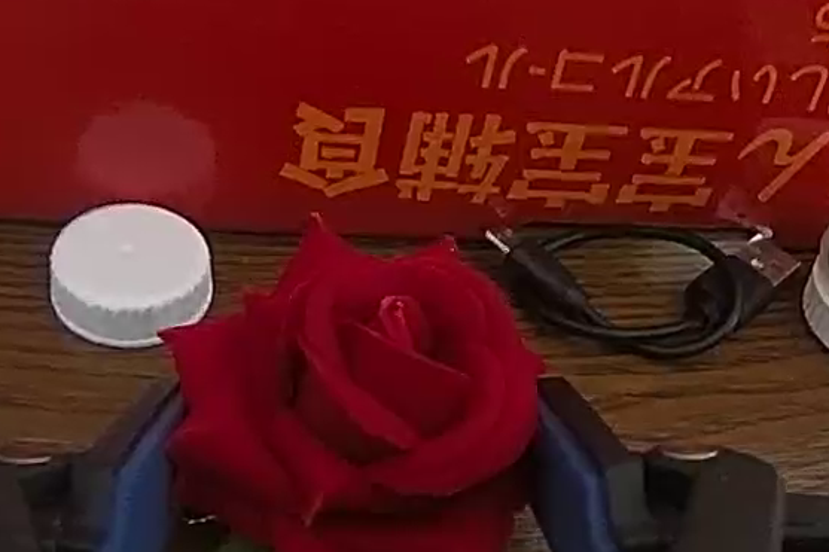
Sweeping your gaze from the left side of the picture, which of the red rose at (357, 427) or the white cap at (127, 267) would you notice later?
The red rose
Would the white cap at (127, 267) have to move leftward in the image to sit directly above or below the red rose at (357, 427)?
No
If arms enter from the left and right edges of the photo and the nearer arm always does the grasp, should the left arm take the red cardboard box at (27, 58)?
Yes
